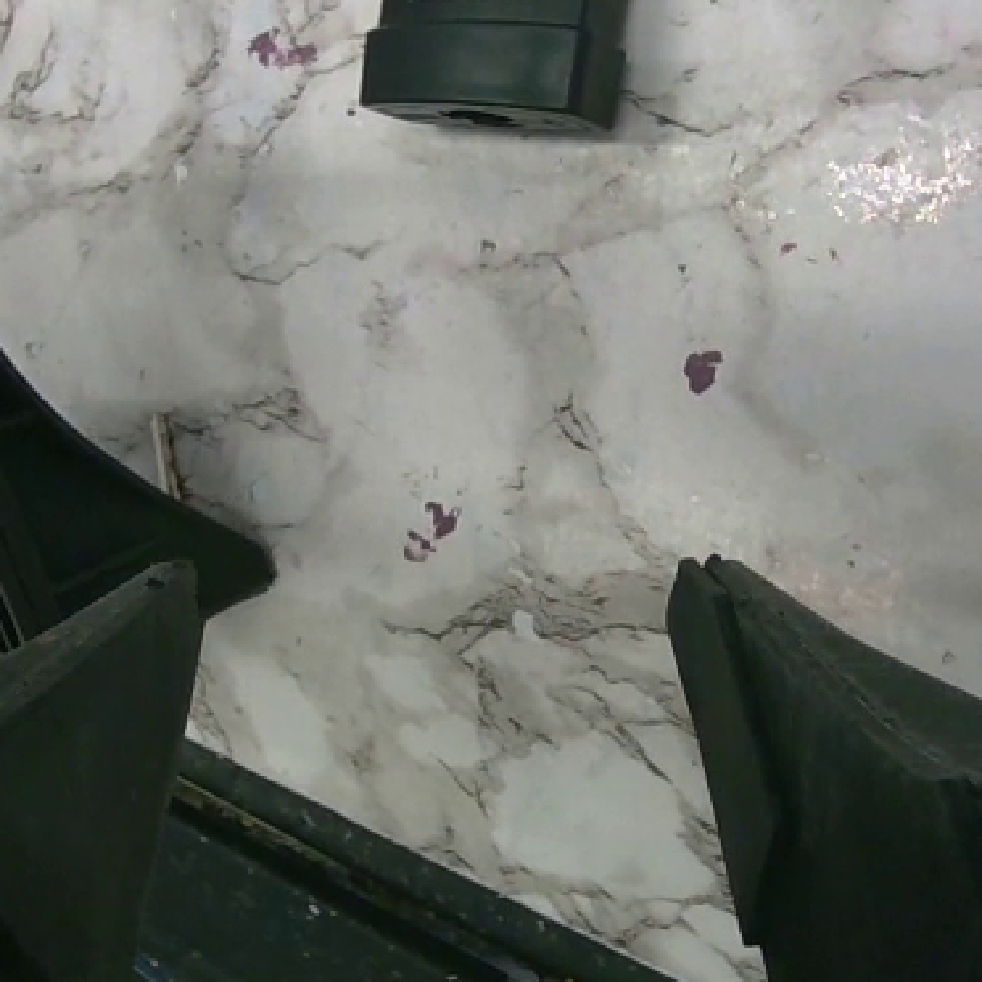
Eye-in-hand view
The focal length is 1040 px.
how far from the black padlock are the gripper tips right now
Give it in centimetres. Answer in JSON.
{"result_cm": 11.7}
